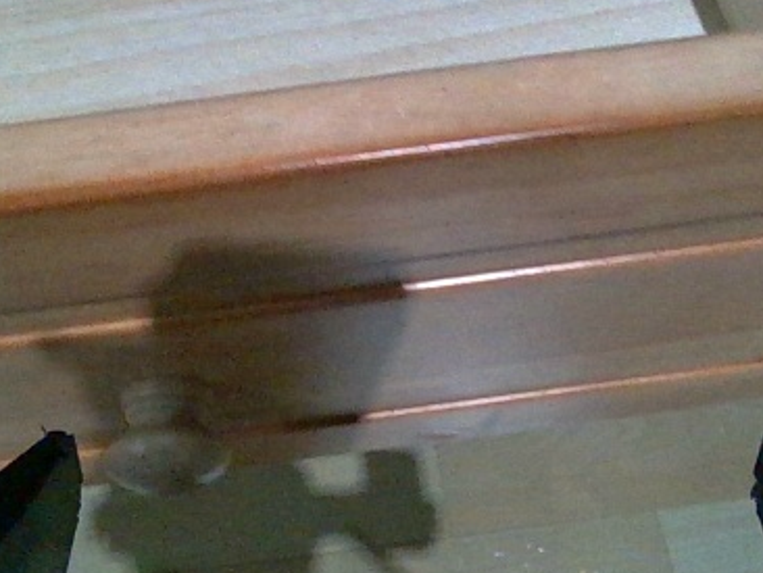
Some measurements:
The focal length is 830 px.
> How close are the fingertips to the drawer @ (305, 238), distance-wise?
1.4 inches.
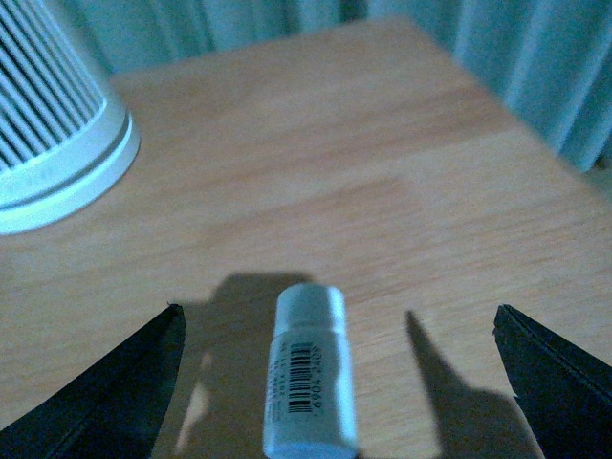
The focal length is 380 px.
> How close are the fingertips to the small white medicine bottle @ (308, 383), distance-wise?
0.8 inches.
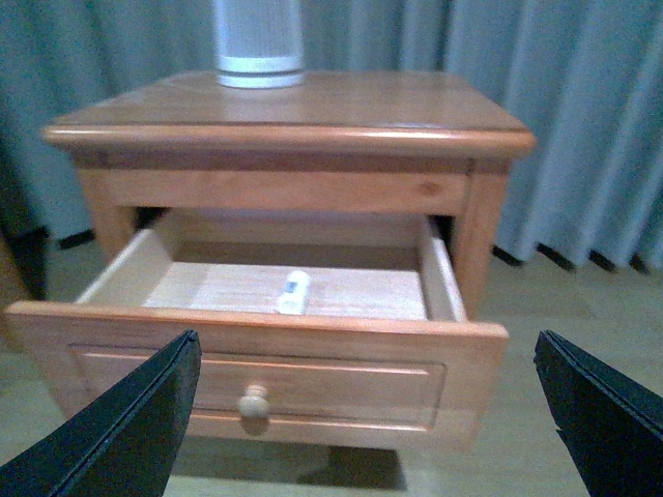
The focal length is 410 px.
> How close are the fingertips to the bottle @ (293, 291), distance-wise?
15.0 inches.
